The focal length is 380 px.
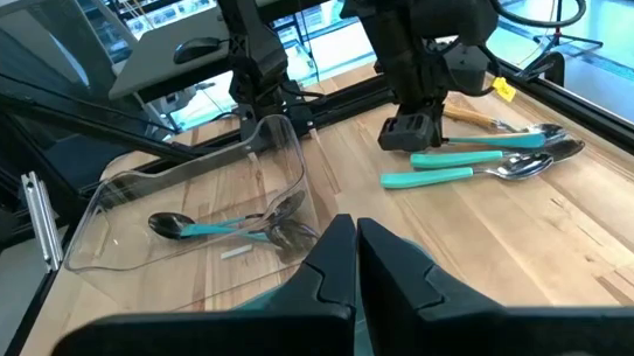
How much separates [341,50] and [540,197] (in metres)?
2.917

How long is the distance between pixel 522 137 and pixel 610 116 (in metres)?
0.097

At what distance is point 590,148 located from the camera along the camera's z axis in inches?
16.70

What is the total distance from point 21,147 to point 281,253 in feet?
1.379

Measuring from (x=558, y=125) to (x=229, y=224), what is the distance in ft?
1.451

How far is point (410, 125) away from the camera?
1.366 feet

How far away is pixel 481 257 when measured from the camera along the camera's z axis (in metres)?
0.363

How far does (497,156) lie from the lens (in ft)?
1.473

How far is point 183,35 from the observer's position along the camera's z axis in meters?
1.161

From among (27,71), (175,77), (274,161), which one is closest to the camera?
(274,161)

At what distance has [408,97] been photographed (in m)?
0.435

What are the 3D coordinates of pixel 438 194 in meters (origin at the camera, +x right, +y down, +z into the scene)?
(0.143, 0.019, 0.443)

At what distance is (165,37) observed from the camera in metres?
1.225

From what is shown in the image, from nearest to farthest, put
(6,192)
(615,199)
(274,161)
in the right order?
(615,199) → (274,161) → (6,192)

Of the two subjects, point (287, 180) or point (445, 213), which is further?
point (287, 180)

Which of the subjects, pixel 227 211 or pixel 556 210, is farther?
pixel 227 211

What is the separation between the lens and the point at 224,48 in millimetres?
942

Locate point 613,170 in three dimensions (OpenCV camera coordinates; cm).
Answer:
(31.6, -0.7, 39.1)

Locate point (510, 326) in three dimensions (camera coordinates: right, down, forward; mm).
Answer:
(19, 14, 37)

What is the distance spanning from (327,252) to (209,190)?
0.541 metres

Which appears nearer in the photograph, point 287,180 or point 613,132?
point 613,132

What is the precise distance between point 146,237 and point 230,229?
0.461 ft

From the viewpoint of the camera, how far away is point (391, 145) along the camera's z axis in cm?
42.1
